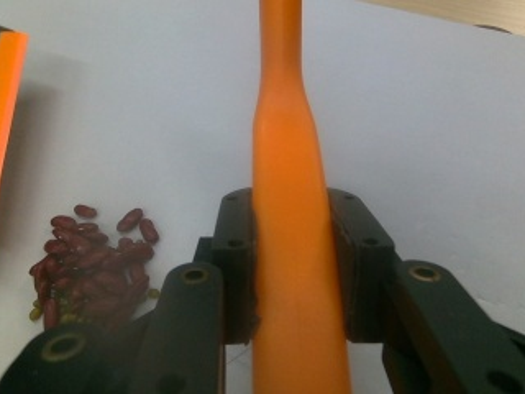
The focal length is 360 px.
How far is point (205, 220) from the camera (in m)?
0.196
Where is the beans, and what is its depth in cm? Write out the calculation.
Pixel: (92, 263)
Endpoints: (31, 268), (145, 268)
Apparent span = 145 - 31 = 114 px
Physical span: about 5.6 cm
Depth = focal length * physical span / apparent span = 360 * 5.6 / 114 = 17.7 cm
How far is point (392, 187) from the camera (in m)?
0.198
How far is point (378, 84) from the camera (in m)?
0.247
